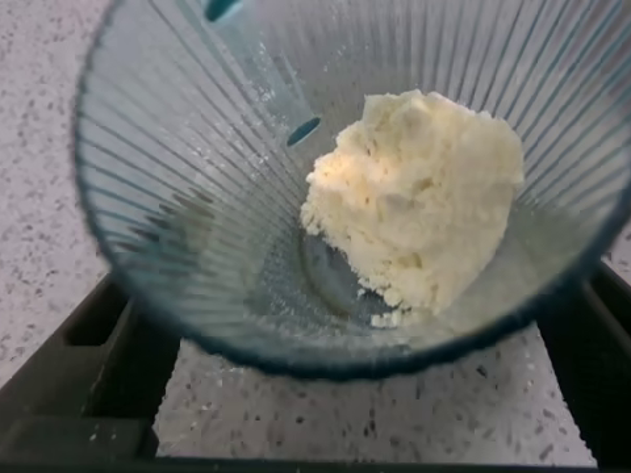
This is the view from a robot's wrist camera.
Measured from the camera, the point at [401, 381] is 14.8 cm away.
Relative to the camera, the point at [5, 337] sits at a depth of 18.6 cm.
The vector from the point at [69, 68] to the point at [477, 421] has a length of 24.7 cm.
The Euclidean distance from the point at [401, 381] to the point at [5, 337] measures 17.1 cm.
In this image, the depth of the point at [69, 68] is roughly 21.9 cm.
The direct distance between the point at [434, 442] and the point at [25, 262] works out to 18.9 cm.
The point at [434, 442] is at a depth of 14.1 cm.
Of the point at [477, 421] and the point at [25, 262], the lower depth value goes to the point at [477, 421].
